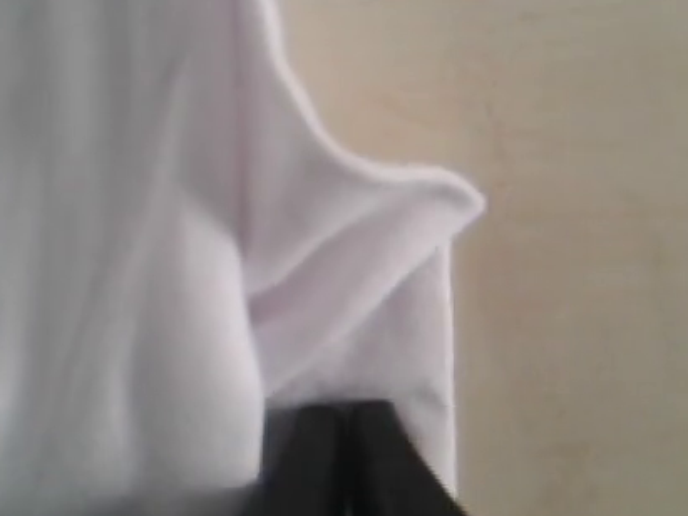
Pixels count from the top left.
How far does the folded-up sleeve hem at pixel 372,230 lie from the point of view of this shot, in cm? 10.9 cm
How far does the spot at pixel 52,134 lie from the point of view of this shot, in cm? 10.6 cm
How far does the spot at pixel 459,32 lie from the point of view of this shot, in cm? 10.4 cm
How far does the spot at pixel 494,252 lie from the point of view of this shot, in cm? 11.3 cm
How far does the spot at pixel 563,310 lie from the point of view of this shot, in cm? 11.6 cm
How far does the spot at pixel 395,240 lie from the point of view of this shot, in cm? 11.0 cm
